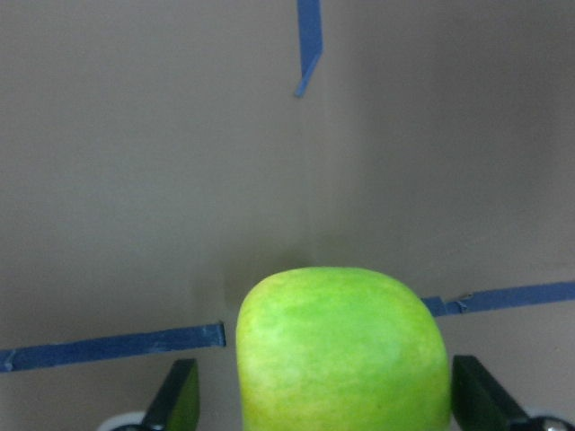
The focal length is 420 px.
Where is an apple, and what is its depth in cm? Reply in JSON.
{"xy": [341, 351], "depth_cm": 13.3}
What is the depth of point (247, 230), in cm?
18.1
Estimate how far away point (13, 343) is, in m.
0.18
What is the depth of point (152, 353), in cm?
18.6
